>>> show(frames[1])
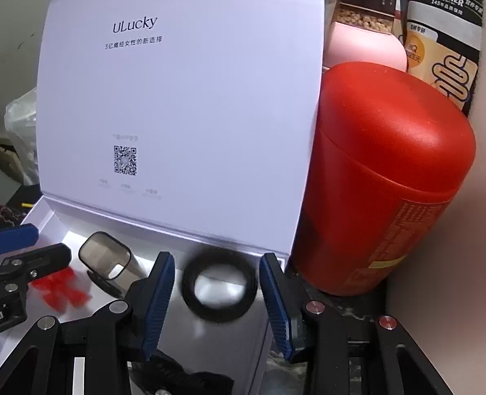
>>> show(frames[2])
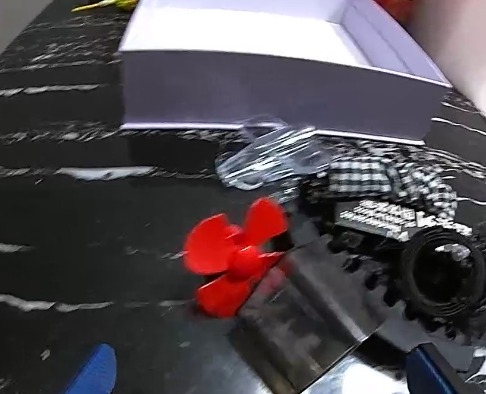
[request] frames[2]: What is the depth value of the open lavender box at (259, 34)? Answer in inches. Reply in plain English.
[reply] About 13.7 in.
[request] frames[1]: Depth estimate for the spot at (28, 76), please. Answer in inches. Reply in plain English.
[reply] It's 14.7 in away.
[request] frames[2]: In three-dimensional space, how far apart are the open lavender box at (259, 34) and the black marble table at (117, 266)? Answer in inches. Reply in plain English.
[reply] That's roughly 10.9 in.
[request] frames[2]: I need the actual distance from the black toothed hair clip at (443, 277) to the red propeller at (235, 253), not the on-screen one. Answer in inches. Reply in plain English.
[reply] My estimate is 4.3 in.
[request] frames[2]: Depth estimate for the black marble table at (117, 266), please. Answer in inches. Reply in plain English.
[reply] 6.7 in from the camera.
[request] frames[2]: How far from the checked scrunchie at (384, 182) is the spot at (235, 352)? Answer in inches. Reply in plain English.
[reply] Just about 4.6 in.
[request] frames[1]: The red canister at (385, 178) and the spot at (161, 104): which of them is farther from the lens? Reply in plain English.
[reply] That would be the spot at (161, 104).
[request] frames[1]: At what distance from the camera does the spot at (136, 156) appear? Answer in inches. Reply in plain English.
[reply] Looks like 5.8 in.
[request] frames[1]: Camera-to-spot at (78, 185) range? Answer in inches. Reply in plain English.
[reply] Close to 6.5 in.
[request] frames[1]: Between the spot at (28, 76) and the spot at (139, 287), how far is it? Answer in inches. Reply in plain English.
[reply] Best guess: 24.6 in.
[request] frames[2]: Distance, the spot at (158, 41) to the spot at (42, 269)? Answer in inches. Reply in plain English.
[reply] Close to 9.5 in.
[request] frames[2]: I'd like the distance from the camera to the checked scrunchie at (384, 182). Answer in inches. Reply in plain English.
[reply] Its depth is about 7.3 in.
